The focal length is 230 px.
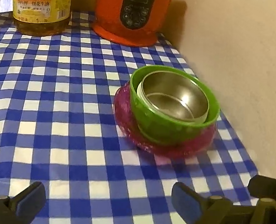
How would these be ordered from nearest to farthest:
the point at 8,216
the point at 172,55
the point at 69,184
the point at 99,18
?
the point at 8,216 < the point at 69,184 < the point at 99,18 < the point at 172,55

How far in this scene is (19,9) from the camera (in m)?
0.512

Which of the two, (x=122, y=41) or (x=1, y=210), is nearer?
(x=1, y=210)

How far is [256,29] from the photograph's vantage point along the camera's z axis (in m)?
0.428

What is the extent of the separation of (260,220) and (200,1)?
65.2 centimetres

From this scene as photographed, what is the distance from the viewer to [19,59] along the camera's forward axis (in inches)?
18.72

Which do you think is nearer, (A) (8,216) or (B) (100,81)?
(A) (8,216)

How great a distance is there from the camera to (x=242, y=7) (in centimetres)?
45.7

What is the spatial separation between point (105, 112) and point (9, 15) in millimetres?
529

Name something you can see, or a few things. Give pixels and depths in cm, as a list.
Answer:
- green bowl (170,128): 31.8 cm
- steel bowl (174,97): 41.3 cm
- pink plate (177,146): 35.2 cm

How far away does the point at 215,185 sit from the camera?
36.4 centimetres

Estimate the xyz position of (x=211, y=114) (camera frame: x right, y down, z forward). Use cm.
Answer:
(11.6, 0.2, 35.6)

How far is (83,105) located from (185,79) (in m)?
0.189

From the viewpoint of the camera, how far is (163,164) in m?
0.366

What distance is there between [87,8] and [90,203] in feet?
2.204

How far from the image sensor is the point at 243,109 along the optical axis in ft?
1.571

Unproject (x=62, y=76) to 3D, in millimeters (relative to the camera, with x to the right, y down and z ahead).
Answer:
(-156, -76, 467)

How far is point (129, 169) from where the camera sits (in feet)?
1.122
